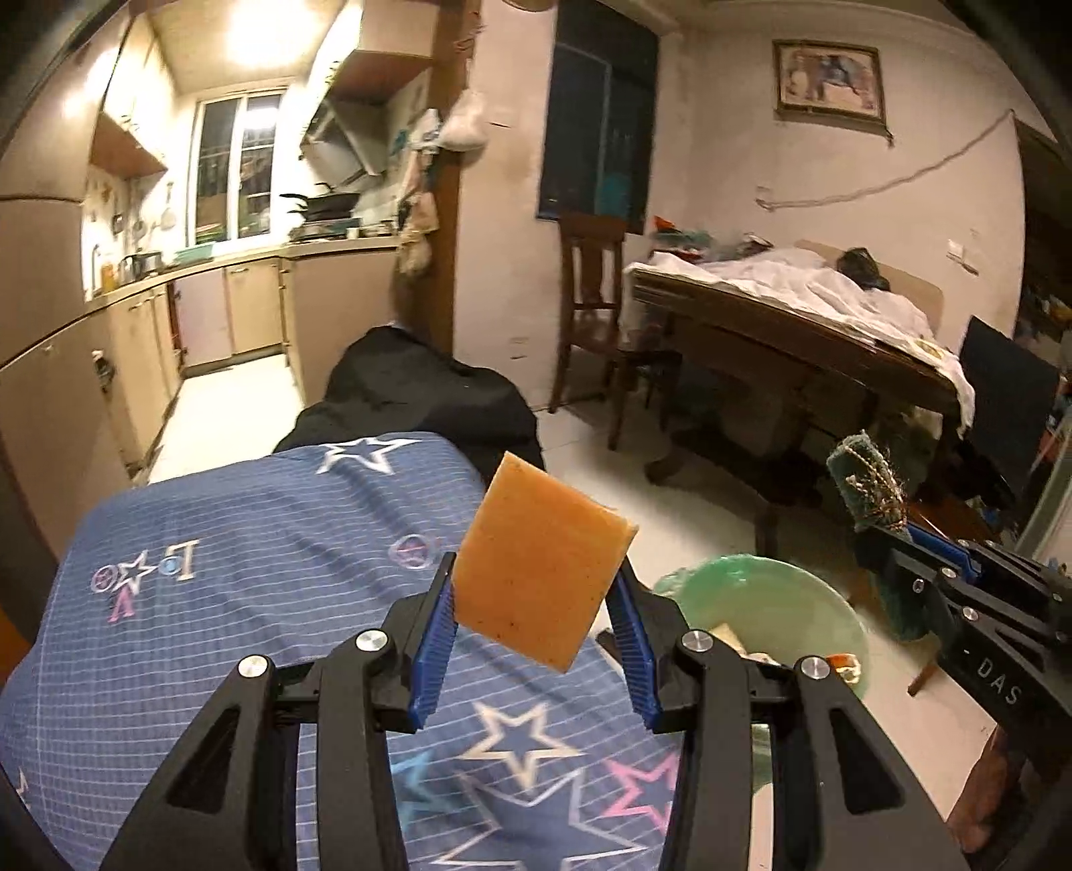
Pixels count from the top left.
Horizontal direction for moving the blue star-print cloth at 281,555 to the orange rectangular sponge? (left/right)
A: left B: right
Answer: B
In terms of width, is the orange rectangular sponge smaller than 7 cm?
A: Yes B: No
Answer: A
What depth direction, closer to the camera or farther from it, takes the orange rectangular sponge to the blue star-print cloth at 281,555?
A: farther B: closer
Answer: A
